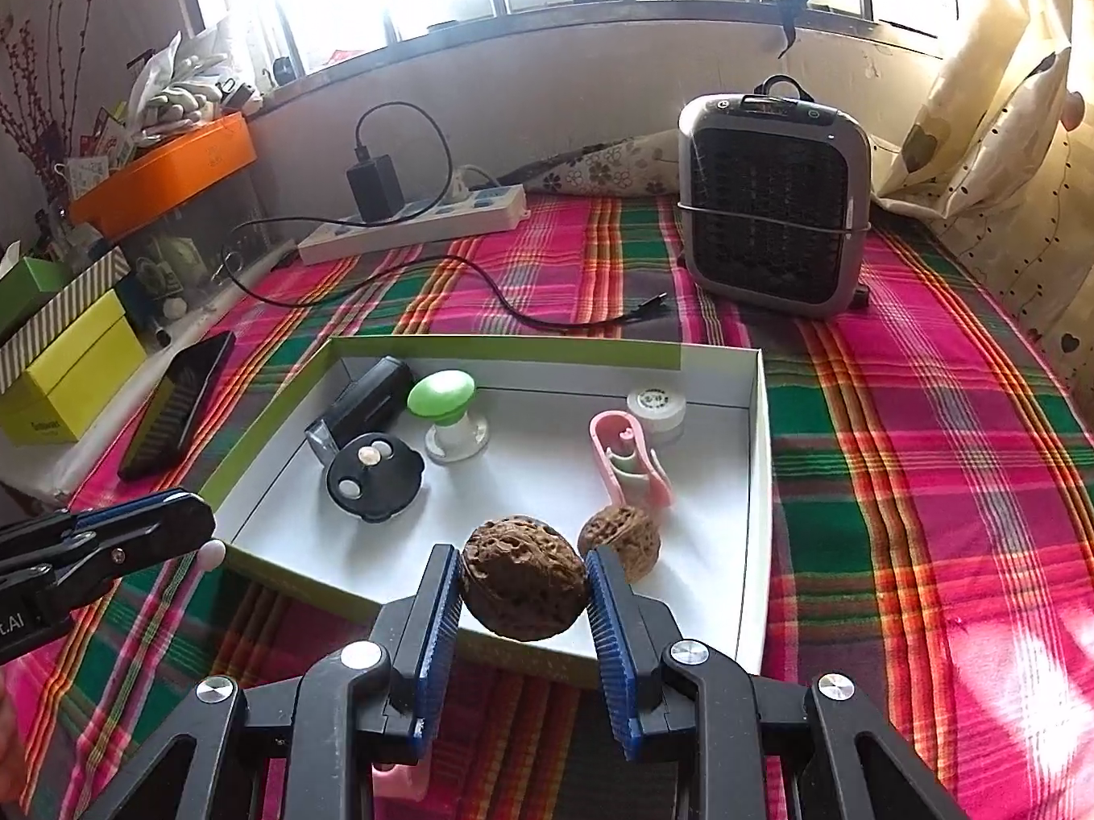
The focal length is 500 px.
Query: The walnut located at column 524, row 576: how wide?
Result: About 2.7 centimetres, judging by the image.
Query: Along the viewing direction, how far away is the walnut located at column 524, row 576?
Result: 10.6 centimetres or so.
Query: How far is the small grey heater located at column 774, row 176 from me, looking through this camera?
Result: I'd say 21.9 centimetres.
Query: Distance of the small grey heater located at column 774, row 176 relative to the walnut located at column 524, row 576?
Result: Somewhere around 25.0 centimetres.
